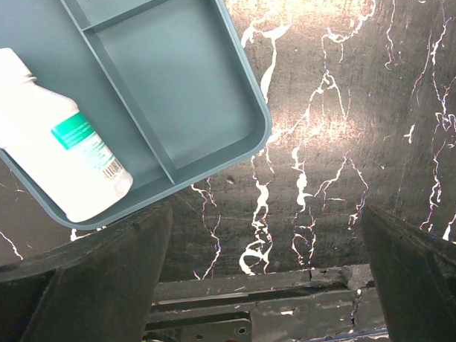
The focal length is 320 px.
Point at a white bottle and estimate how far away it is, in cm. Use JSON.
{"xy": [50, 147], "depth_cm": 17.4}
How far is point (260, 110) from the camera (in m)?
0.211
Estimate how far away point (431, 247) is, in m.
0.092
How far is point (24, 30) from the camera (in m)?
0.187
